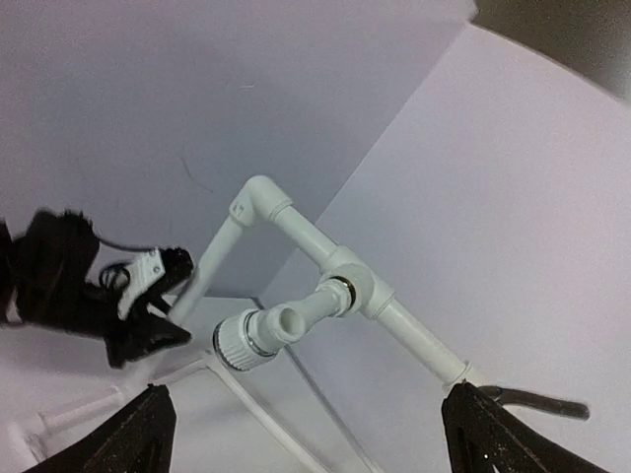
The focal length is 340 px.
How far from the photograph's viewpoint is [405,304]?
2.221 ft

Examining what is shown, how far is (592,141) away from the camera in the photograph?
1.582ft

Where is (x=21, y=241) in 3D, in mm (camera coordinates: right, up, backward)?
(-251, -4, -224)

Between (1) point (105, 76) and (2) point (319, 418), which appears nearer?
(1) point (105, 76)

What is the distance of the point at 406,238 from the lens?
0.700 m

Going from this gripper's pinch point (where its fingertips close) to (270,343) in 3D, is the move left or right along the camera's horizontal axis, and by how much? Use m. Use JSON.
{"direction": "left", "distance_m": 0.024}

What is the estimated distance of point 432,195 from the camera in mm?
680

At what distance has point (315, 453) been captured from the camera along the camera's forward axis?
1.846ft

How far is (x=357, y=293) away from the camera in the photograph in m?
0.251

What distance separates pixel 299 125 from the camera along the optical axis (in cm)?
62.6

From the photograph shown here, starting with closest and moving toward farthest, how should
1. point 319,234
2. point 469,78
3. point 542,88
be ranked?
1. point 319,234
2. point 542,88
3. point 469,78

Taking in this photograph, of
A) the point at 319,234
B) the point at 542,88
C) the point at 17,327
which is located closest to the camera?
the point at 319,234

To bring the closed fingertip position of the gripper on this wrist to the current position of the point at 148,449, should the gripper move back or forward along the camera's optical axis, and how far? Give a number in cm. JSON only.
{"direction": "back", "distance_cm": 1.7}

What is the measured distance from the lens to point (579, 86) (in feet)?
1.646

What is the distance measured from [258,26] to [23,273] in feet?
1.498

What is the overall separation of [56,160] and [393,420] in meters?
0.792

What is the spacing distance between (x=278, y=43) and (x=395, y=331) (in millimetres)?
465

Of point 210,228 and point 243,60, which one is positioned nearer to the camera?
point 243,60

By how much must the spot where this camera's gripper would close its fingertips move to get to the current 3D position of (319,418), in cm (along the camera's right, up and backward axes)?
(2.3, -33.6, -56.1)

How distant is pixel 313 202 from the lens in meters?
0.798

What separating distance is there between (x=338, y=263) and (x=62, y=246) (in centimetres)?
23.1

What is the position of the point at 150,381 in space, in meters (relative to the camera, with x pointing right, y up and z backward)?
(-0.229, -0.210, -0.427)

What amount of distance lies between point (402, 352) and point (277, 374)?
10.71 inches

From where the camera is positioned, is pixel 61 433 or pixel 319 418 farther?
pixel 319 418

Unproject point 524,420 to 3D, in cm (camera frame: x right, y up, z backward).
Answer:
(39.9, -33.9, -47.7)

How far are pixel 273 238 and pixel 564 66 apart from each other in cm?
79.6

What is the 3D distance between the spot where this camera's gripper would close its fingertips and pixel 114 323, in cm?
29.7
